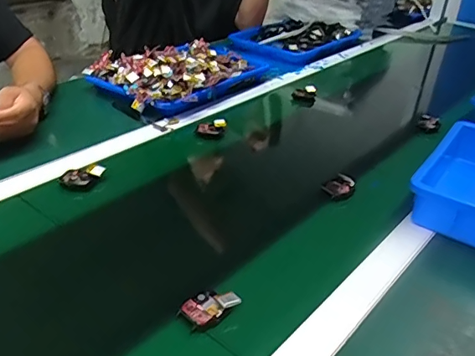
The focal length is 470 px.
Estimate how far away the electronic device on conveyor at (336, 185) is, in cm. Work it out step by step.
Endpoints: (328, 195), (354, 179)
Physical span ≈ 4.3 cm
Span in the image = sqrt((354 - 328)^2 + (195 - 179)^2) = 31 px
Depth = focal length * physical span / span in the image = 470 * 4.3 / 31 = 65.2 cm
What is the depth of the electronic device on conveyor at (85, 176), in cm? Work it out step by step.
Endpoints: (59, 182), (106, 170)
Physical span ≈ 6.7 cm
Span in the image = sqrt((106 - 59)^2 + (182 - 170)^2) = 49 px
Depth = focal length * physical span / span in the image = 470 * 6.7 / 49 = 64.3 cm
